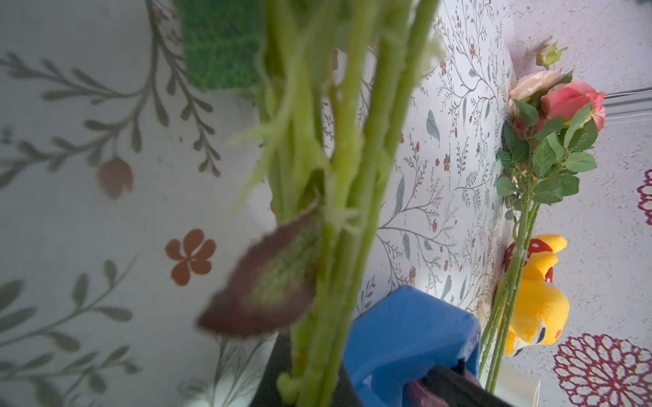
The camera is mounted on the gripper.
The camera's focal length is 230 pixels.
point (548, 325) distance to camera (centimeters): 33.5
less depth (point (411, 130) vs point (219, 133)): point (219, 133)
point (426, 324) or point (157, 23) farther away: point (426, 324)
point (546, 198) distance to camera (centimeters): 32.9
point (42, 312) depth from viewpoint (centimeters): 5.4
Euclidean point (42, 312)–point (426, 324) (centimeters): 17.1
